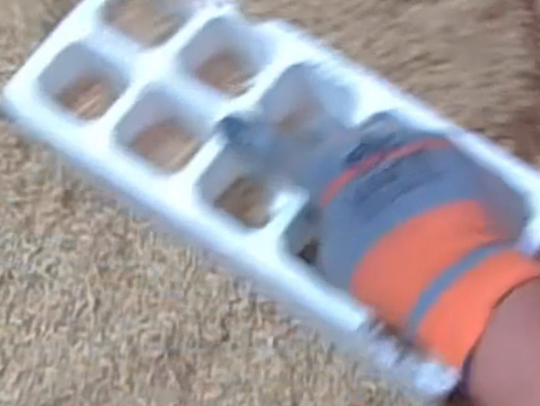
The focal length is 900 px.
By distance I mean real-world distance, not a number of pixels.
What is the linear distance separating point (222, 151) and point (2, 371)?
0.597ft

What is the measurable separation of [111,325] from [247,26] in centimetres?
19.1

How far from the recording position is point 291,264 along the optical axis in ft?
1.53

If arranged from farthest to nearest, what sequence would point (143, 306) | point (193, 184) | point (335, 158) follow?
point (143, 306), point (193, 184), point (335, 158)

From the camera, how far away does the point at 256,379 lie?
532mm

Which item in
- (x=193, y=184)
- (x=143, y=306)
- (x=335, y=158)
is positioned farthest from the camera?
(x=143, y=306)

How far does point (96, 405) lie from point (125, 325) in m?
0.05

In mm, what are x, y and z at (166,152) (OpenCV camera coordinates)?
(-60, -29, 529)

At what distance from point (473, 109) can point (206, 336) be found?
205 mm

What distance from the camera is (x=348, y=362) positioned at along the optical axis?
0.53 meters

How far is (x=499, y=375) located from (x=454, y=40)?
215 mm

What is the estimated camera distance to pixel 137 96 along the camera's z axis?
505 millimetres

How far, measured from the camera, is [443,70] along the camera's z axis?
1.681 feet

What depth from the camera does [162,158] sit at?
0.53 meters

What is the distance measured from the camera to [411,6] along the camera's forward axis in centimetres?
51.5

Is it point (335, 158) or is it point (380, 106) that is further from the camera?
point (380, 106)

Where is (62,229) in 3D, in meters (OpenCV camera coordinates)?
(-0.126, 0.016, 0.557)

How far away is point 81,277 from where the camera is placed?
54.9 cm

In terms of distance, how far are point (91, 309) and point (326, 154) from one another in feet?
0.63

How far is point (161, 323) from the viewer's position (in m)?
0.53

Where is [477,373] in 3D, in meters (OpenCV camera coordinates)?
(0.089, 0.073, 0.383)

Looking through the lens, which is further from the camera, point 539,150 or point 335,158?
point 539,150
